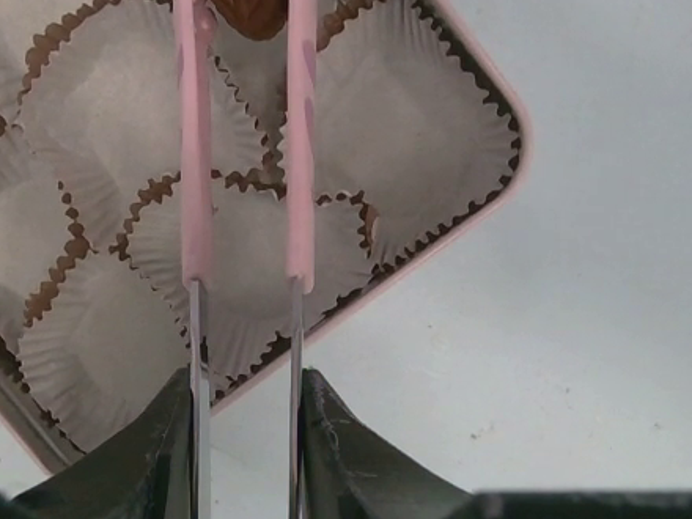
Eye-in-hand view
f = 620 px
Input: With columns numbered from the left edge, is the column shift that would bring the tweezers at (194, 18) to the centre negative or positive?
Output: positive
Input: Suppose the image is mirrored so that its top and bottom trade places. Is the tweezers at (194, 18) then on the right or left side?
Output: left
